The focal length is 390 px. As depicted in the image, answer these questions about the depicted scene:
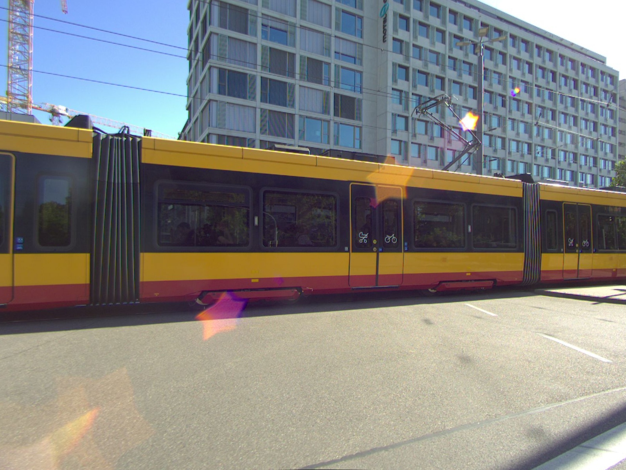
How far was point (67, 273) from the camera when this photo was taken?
6.87 meters

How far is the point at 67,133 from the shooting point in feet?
22.7

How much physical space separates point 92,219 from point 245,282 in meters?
2.94

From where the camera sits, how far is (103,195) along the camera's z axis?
697 centimetres

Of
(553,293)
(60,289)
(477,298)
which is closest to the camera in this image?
(60,289)

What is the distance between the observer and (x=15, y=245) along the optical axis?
647 centimetres

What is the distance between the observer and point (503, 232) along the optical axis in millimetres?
10976

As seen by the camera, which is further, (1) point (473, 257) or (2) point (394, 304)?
(1) point (473, 257)

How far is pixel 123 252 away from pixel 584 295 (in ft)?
36.6

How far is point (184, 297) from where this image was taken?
744 centimetres

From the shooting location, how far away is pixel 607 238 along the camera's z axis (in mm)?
13307

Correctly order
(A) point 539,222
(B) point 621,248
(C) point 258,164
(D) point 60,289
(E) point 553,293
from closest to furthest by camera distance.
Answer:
(D) point 60,289 → (C) point 258,164 → (E) point 553,293 → (A) point 539,222 → (B) point 621,248

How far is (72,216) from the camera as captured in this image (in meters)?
6.83

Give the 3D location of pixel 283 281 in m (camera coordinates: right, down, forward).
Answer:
(-0.64, 0.96, 8.31)

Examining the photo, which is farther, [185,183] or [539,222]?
[539,222]

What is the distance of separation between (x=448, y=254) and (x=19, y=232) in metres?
9.22

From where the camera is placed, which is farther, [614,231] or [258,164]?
[614,231]

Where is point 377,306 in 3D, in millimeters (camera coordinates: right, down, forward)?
(1416, 1509, 8419)

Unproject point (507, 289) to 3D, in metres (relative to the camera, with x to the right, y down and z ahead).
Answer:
(5.81, 1.55, 11.30)

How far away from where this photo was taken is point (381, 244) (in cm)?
948

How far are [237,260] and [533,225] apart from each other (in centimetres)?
968

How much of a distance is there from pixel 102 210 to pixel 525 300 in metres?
9.55

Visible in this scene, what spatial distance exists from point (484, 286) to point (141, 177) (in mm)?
10176
